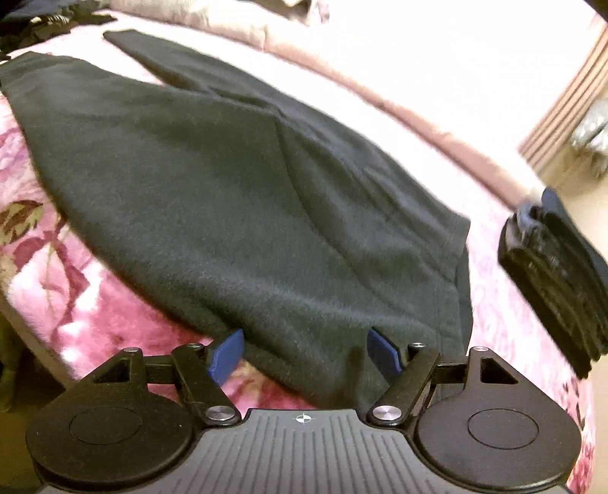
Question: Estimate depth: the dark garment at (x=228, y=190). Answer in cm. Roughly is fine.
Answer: 22 cm.

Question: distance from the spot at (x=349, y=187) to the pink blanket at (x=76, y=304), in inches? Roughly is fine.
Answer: They're about 10 in apart.

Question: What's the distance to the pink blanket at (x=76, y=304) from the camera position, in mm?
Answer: Close to 125 mm.

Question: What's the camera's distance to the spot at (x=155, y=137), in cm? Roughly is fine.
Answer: Estimated at 22 cm.

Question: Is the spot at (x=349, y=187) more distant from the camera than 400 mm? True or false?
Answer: False.

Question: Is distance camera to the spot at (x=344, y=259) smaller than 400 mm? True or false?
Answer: True.

